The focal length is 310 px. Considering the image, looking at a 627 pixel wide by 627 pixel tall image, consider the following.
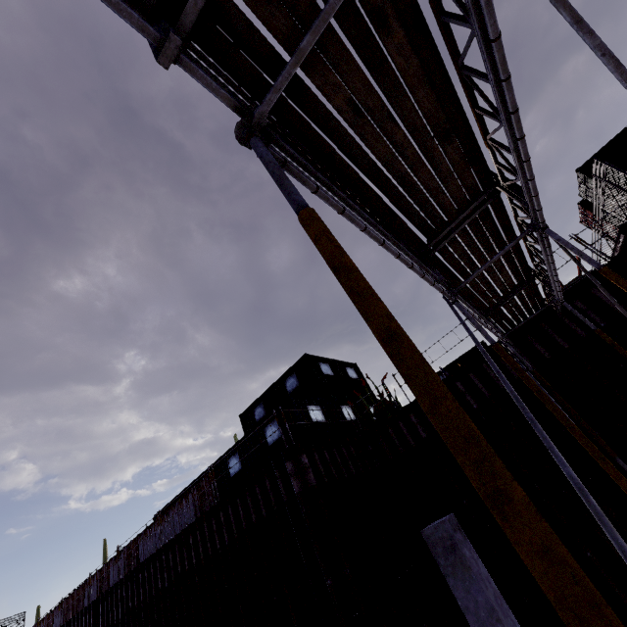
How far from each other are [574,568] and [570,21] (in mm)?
2404

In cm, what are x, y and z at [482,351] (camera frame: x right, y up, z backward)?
(174, -39, -323)

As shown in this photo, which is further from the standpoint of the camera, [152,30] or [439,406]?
[152,30]

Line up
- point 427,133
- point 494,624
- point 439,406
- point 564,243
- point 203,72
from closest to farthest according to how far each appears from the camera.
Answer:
point 439,406 < point 203,72 < point 427,133 < point 564,243 < point 494,624

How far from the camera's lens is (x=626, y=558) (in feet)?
4.73

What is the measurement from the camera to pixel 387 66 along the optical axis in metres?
2.63

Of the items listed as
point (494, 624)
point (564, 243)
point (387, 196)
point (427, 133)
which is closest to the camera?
point (427, 133)

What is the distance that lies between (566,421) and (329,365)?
545 inches

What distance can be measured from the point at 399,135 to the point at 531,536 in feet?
11.2

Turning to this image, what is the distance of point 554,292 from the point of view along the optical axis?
6926mm

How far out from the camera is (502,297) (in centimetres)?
747

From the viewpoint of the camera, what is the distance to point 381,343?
1.03m

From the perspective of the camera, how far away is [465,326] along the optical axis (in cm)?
379

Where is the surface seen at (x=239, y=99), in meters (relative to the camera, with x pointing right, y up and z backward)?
(-0.54, 1.57, -2.30)

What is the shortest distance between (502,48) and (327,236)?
212 centimetres

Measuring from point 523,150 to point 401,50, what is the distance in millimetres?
1482

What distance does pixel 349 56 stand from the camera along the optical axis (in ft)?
8.14

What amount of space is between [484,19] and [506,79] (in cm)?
46

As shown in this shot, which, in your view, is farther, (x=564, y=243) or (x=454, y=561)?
(x=454, y=561)

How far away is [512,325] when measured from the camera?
373 inches

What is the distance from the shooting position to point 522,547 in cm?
69

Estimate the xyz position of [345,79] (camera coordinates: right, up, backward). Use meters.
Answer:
(0.26, 1.93, -2.59)
